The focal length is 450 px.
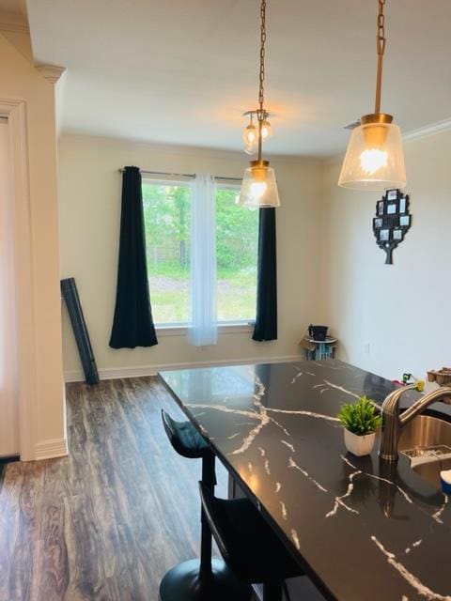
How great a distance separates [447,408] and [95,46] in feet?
8.49

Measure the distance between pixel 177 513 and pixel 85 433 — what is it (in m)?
1.34

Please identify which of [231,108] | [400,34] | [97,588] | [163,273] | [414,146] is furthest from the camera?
[163,273]

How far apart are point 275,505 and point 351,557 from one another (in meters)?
0.22

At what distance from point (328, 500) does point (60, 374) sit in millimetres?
2372

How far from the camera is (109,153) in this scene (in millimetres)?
4809

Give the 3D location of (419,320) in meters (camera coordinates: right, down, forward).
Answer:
(1.84, 0.19, 4.22)

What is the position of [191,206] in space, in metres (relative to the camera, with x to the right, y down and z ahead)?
(-0.40, -1.10, 5.18)

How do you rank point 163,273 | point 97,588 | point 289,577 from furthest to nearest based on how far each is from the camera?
point 163,273
point 97,588
point 289,577

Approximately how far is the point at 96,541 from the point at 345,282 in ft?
13.2

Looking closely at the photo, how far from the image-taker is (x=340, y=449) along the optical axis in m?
1.35

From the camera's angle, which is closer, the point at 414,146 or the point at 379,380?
the point at 379,380

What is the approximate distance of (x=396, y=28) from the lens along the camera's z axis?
2.26m

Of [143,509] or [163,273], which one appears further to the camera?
[163,273]

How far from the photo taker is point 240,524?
53.0 inches

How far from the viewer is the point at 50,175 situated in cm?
286

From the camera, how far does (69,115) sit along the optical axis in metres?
3.88

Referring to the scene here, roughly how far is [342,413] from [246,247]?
4308 millimetres

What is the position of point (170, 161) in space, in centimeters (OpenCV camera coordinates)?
(-62, -157, 507)

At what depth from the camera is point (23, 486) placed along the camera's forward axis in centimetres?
271

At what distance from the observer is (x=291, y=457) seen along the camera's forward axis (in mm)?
1302

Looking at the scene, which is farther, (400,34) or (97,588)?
(400,34)

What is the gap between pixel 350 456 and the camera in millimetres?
1307
